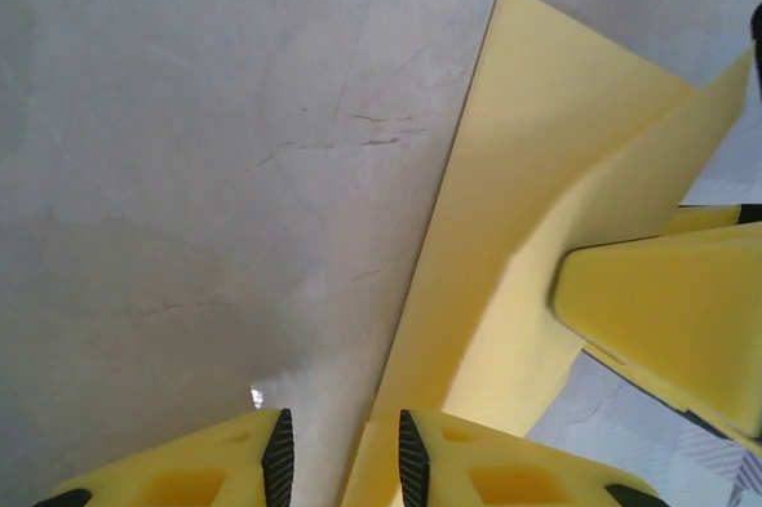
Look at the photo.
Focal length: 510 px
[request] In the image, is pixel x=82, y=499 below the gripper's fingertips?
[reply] yes
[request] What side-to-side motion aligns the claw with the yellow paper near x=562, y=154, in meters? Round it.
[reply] 0.05 meters right
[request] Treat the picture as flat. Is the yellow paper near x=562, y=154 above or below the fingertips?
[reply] above
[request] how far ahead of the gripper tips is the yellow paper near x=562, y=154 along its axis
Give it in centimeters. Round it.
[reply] 5 centimeters
